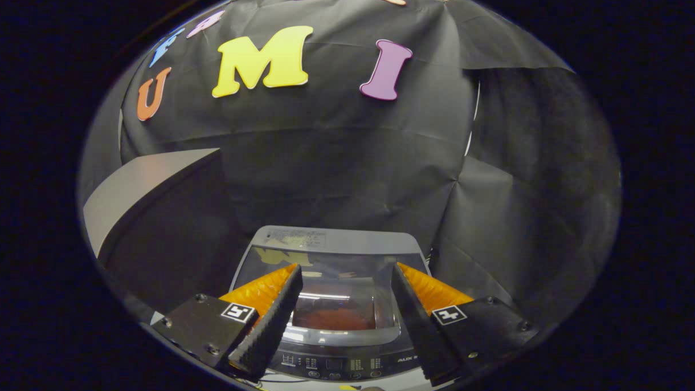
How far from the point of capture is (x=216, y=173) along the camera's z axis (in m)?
0.277

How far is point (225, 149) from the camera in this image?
57.8 cm

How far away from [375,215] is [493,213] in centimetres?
53.0

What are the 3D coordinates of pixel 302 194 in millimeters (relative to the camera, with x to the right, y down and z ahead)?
(-193, -4, 776)

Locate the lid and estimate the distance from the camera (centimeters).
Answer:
[335, 273], 30.9 centimeters

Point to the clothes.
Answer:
[334, 318]

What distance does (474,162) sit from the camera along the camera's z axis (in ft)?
1.795

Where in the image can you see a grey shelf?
(147,188)

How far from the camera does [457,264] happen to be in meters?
0.598

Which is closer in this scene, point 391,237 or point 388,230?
point 391,237

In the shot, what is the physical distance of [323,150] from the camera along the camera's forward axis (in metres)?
0.671

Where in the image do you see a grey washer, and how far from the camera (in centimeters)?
(330, 239), 36.5 centimeters

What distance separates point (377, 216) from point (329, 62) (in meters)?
0.779

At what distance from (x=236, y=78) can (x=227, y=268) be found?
67.0 centimetres

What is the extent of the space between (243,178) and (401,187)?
0.665 meters

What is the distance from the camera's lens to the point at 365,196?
2.711 ft

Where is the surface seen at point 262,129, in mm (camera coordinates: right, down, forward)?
(-305, -273, 568)

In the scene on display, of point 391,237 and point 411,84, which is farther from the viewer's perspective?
point 411,84

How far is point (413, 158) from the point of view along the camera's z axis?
0.673 m

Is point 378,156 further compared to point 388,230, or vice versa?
point 388,230

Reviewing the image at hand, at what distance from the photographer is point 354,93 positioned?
0.548 m
